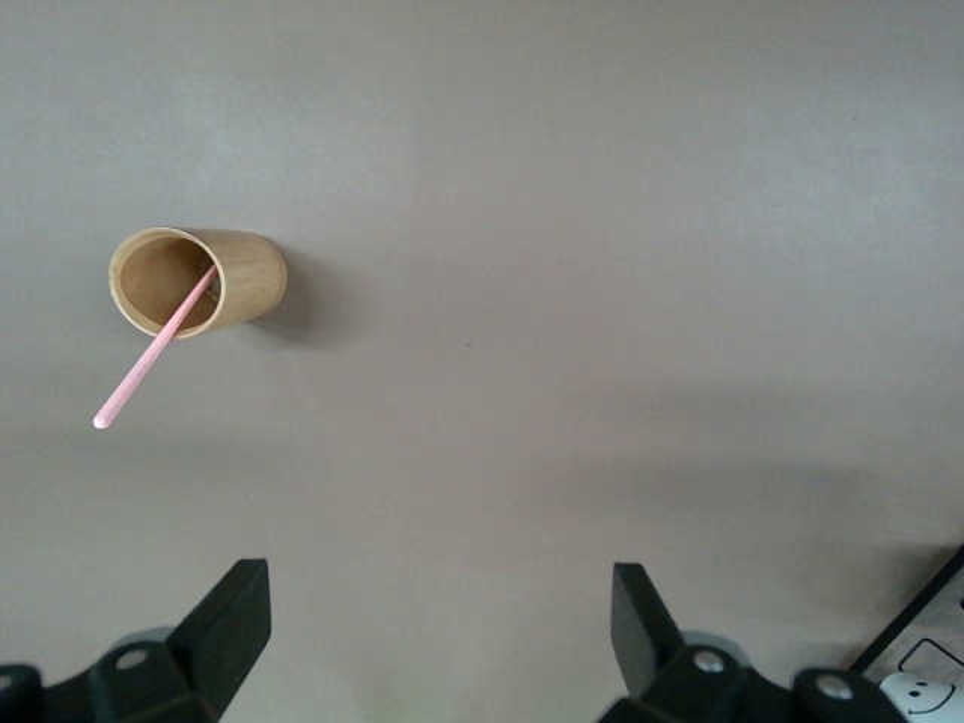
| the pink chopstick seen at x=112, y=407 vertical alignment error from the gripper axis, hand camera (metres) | up 0.011 |
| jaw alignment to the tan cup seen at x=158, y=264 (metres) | left 0.242 / up 0.103 |
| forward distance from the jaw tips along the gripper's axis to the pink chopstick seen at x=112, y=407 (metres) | 0.195 |
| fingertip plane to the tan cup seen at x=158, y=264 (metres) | 0.305 |
